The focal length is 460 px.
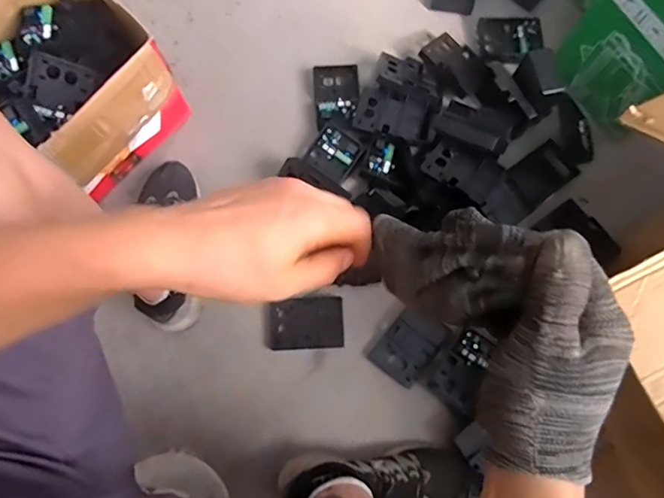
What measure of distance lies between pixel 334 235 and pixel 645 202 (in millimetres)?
714

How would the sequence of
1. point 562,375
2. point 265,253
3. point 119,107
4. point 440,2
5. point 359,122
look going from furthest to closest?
point 440,2, point 359,122, point 119,107, point 265,253, point 562,375

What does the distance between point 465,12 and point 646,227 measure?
0.532 meters

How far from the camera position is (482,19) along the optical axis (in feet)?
2.951

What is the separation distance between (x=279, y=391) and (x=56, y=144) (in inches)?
19.79

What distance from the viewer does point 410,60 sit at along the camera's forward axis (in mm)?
858

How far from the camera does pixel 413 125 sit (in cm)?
82.6

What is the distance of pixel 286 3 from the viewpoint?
0.934 m

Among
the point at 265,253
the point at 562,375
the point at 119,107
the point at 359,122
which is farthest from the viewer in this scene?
the point at 359,122

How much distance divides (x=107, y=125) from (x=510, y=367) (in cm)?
69.8

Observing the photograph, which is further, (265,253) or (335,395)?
(335,395)

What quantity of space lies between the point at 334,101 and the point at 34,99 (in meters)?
0.479

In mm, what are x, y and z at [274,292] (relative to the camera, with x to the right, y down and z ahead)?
(-36, 27, 293)

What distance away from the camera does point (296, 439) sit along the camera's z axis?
0.761m

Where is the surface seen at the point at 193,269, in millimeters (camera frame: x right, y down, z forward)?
(-79, 12, 270)

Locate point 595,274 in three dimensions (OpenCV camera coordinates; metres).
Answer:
(0.146, 0.014, 0.249)

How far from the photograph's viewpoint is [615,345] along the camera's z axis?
0.234m

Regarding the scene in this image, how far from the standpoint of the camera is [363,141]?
832mm

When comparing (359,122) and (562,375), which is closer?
(562,375)

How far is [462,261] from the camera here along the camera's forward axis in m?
0.266

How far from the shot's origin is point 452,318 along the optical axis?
0.275 metres

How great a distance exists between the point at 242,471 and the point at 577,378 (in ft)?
2.148

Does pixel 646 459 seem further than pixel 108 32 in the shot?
Yes
